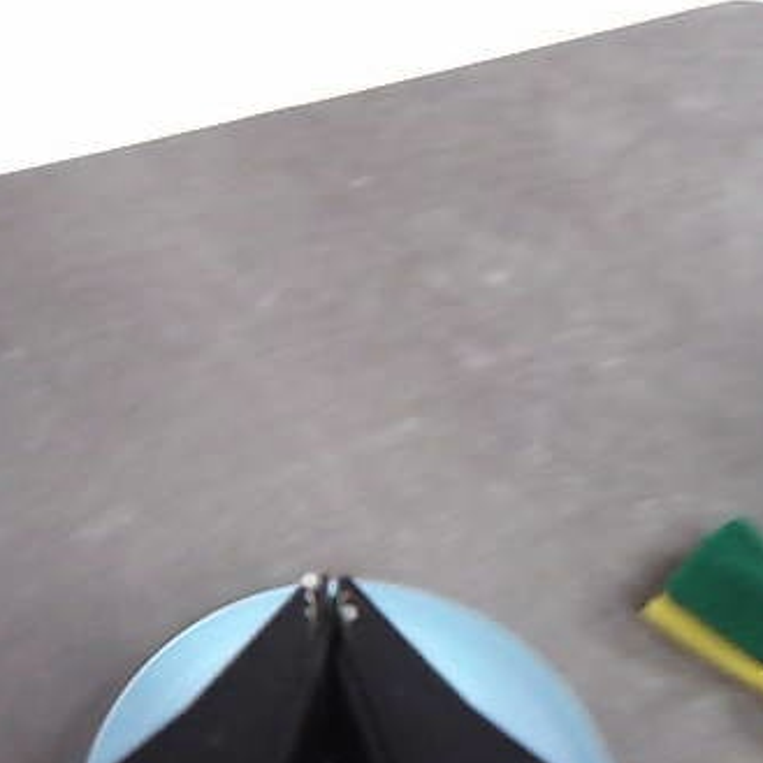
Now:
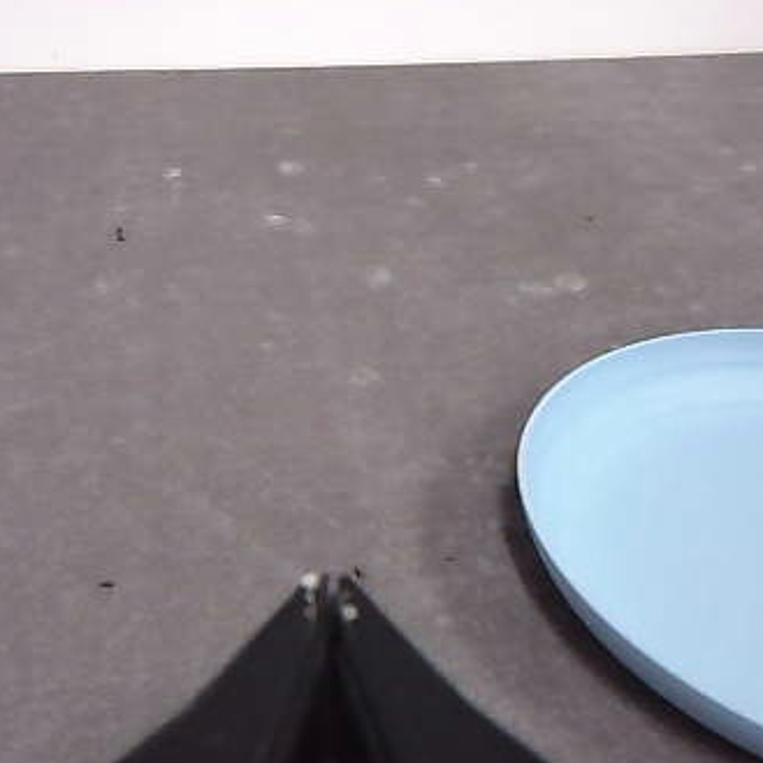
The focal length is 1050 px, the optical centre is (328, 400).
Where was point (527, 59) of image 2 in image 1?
[54, 162]
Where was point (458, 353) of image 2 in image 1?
[21, 654]
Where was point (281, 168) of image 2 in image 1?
out of view
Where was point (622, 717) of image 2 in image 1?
out of view
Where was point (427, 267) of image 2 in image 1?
out of view
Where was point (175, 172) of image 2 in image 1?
out of view
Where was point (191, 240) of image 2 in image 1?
out of view
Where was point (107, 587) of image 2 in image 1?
out of view
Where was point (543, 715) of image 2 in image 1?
out of view
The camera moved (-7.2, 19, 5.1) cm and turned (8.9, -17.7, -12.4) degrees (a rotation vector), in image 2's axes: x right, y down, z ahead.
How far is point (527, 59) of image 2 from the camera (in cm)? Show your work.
Match in image 1: (54, 162)
Lens distortion: small
Without the rotation = (54, 162) rotated by (-8.9, 17.7, 12.4) degrees = (422, 317)
Disparity in y = 317 - 59 = 258 px
Pixels from centre = 317 - 400 = -83 px
Depth = (focal length * move down - pixels from centre * move ahead) / disparity = (1050 * 19 - (-83) * 5.1) / 258 = (19950 - (-423.3)) / 258 = 20373.3 / 258 = 79.0 cm
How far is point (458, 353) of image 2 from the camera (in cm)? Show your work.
Match in image 1: (21, 654)
Lens distortion: small
Without the rotation = (21, 654) rotated by (-8.9, 17.7, 12.4) degrees = (281, 779)
Disparity in y = 779 - 353 = 426 px
Pixels from centre = 779 - 400 = 379 px
Depth = (focal length * move down - pixels from centre * move ahead) / disparity = (1050 * 19 - 379 * 5.1) / 426 = (19950 - 1932.9) / 426 = 18017.1 / 426 = 42.3 cm
